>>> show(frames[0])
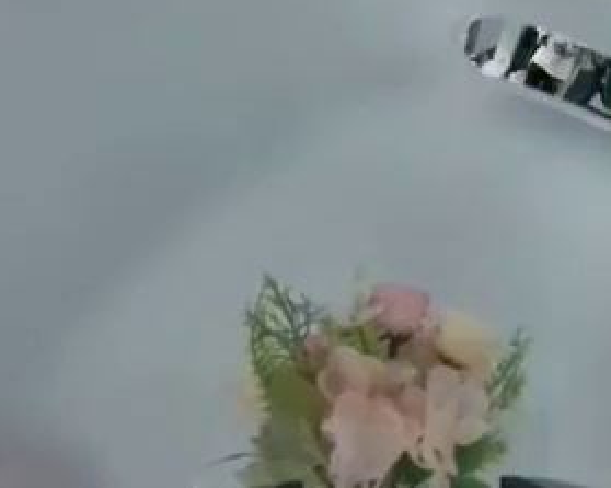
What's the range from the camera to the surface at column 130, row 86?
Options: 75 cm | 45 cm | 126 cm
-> 45 cm
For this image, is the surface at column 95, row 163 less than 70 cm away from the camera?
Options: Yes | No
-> Yes
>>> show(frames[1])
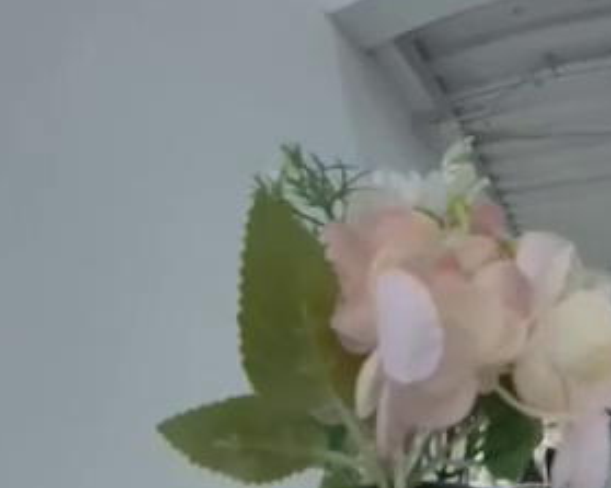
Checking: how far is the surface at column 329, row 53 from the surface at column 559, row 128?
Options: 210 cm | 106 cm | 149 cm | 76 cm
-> 149 cm
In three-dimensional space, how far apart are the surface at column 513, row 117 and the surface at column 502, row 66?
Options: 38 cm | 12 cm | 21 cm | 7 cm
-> 38 cm
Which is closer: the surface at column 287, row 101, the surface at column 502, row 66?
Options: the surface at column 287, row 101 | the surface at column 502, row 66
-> the surface at column 287, row 101
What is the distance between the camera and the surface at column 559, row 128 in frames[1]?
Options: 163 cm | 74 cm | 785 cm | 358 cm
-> 163 cm
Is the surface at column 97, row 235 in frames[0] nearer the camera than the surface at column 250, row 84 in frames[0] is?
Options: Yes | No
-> Yes
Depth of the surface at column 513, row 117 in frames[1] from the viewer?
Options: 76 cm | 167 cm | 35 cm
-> 167 cm
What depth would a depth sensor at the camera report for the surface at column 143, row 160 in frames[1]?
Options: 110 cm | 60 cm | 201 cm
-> 60 cm
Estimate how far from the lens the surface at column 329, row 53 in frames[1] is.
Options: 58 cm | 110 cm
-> 110 cm
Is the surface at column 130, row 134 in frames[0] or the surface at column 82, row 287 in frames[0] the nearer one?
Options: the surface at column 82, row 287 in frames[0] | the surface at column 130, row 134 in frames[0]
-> the surface at column 82, row 287 in frames[0]
